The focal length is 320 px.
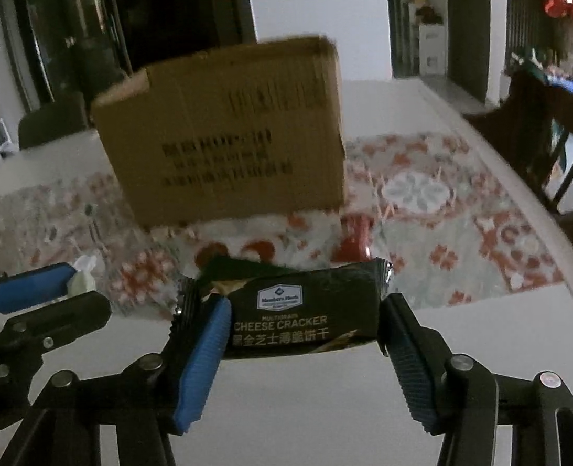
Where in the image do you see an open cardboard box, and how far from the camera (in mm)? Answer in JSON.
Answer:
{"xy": [228, 134], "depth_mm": 265}

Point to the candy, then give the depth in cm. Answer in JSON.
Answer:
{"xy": [84, 278], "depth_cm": 14.2}

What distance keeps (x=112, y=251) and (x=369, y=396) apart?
0.971ft

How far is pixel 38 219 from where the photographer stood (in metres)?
0.42

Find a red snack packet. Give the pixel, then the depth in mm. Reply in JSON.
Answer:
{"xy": [356, 239], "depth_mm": 256}

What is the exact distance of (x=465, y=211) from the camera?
28.5 centimetres

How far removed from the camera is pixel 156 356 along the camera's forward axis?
0.08 metres

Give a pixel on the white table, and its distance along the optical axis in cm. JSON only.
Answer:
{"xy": [301, 454], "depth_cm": 15.6}

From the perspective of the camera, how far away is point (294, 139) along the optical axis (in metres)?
0.27

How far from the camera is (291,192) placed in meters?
0.31

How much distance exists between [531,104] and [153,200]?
0.65m

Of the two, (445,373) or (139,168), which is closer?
(445,373)

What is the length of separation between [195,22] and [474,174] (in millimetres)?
1576

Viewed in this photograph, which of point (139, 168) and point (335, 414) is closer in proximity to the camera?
point (335, 414)

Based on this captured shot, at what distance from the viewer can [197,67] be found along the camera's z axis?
351 mm

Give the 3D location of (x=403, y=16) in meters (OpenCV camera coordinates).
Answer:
(1.314, -2.471, 2.915)

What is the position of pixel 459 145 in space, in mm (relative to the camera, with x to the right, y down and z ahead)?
(234, -117, 382)

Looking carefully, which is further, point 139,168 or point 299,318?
point 139,168

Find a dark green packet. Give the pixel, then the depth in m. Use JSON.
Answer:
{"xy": [228, 265], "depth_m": 0.267}

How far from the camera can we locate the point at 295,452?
0.516 feet

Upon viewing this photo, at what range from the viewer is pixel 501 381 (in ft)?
0.21

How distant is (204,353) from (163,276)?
21.8cm
